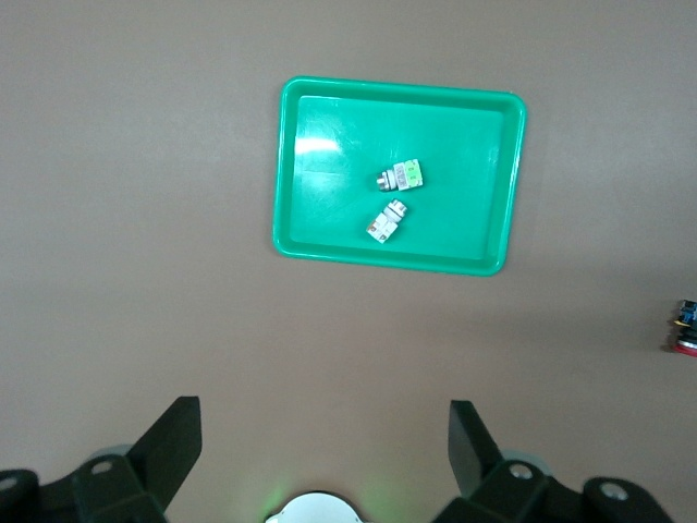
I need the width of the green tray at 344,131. 0.334 m
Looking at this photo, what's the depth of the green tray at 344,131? 0.608 m
